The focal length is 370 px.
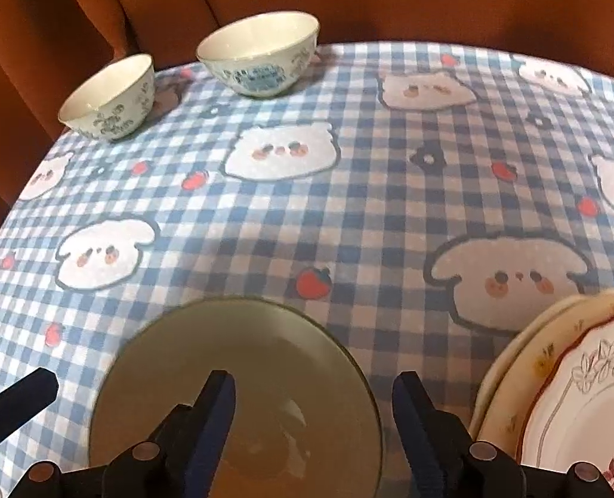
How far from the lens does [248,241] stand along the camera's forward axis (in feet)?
0.861

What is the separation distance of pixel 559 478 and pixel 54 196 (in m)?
0.480

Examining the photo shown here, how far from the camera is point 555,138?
0.282m

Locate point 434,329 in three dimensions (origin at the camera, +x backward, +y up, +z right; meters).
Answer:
(-0.204, -0.046, 0.075)

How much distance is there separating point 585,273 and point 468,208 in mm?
100

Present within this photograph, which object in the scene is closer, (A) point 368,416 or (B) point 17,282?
(A) point 368,416

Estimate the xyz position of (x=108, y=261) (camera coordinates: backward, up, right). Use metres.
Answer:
(-0.280, -0.007, -0.167)

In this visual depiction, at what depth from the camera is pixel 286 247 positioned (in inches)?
10.02

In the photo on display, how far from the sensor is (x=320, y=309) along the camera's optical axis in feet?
0.736

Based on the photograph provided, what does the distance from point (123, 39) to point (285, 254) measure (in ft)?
1.270

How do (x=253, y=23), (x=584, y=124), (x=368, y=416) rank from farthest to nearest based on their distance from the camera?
1. (x=253, y=23)
2. (x=584, y=124)
3. (x=368, y=416)

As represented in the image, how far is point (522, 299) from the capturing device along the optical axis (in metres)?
0.203

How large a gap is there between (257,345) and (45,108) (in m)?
0.584

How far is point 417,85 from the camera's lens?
346mm

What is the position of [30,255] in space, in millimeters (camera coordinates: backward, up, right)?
(-310, 1, -292)

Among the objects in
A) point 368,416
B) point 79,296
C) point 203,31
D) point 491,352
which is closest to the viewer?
point 368,416

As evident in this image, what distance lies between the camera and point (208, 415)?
0.088 meters

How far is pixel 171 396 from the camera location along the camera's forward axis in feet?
0.485

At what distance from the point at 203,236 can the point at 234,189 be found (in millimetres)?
50

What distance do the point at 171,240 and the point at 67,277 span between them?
0.112 meters

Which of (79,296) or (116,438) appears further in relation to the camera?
(79,296)

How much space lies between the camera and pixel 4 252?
32.6 cm
